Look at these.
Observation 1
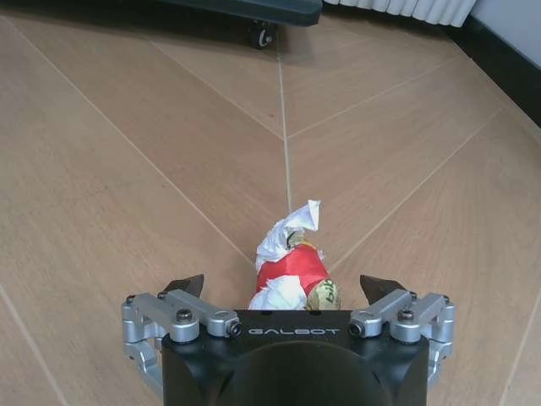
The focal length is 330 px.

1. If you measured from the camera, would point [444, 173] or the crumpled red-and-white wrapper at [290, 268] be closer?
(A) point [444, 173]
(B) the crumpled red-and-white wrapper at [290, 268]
(B) the crumpled red-and-white wrapper at [290, 268]
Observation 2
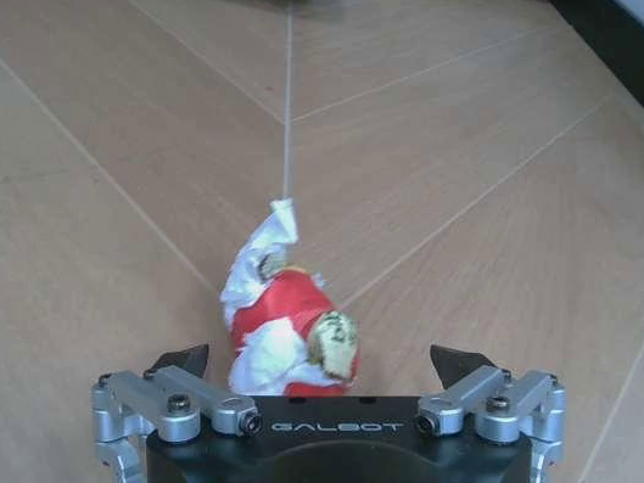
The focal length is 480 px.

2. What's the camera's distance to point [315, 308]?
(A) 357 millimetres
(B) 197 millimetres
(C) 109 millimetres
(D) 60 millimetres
(B) 197 millimetres
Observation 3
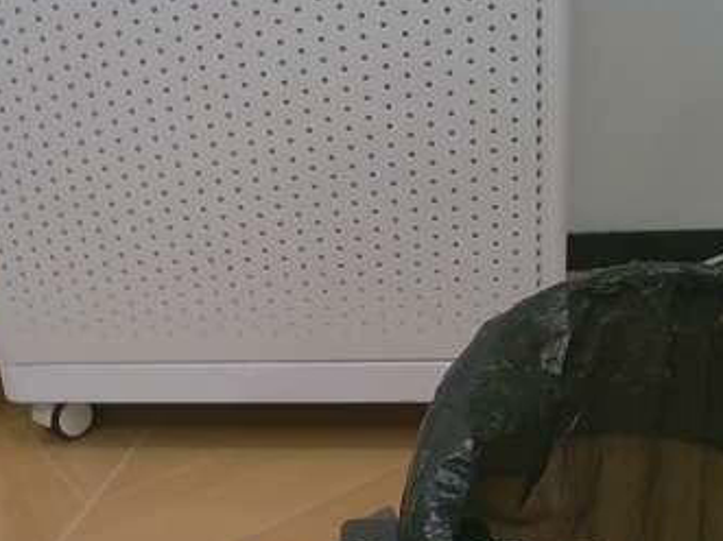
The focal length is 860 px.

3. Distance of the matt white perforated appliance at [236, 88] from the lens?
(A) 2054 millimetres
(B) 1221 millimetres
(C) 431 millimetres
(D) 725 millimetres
(D) 725 millimetres
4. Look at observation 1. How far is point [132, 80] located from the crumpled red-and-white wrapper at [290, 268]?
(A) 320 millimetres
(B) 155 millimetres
(A) 320 millimetres
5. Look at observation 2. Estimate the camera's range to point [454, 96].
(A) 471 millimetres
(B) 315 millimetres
(A) 471 millimetres
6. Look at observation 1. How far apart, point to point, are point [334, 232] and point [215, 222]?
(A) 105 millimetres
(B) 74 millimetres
(A) 105 millimetres
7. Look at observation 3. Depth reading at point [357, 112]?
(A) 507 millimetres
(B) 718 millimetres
(B) 718 millimetres
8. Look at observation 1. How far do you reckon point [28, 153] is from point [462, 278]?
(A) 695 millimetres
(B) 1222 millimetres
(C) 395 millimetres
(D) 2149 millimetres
(C) 395 millimetres
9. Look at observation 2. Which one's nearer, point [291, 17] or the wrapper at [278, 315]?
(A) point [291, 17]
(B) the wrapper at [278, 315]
(B) the wrapper at [278, 315]
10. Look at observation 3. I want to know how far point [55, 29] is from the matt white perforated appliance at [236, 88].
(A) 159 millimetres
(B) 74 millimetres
(A) 159 millimetres
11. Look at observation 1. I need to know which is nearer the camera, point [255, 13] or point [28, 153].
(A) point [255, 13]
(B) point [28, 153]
(B) point [28, 153]
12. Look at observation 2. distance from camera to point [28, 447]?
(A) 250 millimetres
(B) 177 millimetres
(B) 177 millimetres
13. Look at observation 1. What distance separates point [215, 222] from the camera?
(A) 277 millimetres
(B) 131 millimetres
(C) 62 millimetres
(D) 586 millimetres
(A) 277 millimetres
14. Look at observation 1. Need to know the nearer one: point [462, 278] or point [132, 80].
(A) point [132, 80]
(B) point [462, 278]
(B) point [462, 278]
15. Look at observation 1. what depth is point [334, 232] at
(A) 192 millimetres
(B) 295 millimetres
(B) 295 millimetres
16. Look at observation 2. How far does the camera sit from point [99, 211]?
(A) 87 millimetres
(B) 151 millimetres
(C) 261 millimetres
(C) 261 millimetres
